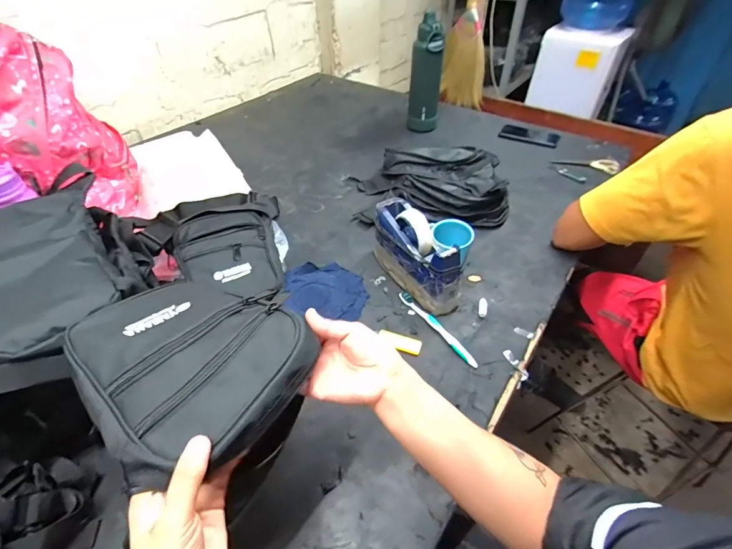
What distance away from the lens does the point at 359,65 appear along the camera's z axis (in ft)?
5.288

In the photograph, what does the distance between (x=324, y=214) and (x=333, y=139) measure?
37.1 centimetres

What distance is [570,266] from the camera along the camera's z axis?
2.304ft

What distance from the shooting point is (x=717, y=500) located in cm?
118.0

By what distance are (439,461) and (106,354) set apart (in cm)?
31.2

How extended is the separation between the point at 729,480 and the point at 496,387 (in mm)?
1304

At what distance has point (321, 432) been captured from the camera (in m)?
0.480

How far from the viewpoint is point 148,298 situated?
0.396m

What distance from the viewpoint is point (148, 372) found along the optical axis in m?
0.315

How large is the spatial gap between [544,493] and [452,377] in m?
0.221

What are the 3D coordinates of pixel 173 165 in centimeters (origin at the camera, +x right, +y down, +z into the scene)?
(-46.7, -26.4, 88.7)

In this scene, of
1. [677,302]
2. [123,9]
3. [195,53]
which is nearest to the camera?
[677,302]

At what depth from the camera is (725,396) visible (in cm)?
66.5

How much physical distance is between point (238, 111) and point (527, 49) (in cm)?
170.9

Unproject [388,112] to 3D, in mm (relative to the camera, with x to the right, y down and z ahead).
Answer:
(76, -545, 1232)

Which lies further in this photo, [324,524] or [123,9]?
[123,9]

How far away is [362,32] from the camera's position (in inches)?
59.54

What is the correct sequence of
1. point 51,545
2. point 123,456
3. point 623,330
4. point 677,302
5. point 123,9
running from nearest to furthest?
point 123,456 < point 51,545 < point 677,302 < point 623,330 < point 123,9

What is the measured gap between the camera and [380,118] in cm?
120.8

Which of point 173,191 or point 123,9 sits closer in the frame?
point 173,191

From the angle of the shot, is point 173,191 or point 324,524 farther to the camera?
point 173,191

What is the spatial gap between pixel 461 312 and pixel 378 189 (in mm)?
402

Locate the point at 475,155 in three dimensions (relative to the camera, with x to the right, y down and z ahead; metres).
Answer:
(0.255, -0.276, 0.849)
